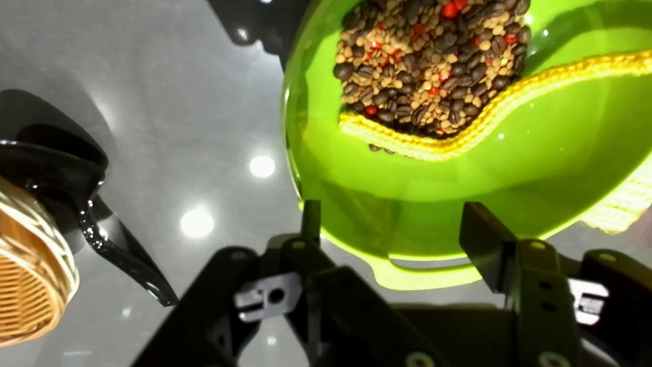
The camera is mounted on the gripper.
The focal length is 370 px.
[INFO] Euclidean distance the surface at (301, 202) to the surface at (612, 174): 17 centimetres
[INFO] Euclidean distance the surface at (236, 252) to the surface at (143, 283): 27 centimetres
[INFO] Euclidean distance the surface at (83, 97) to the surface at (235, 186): 11 centimetres
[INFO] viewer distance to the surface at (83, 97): 23 centimetres
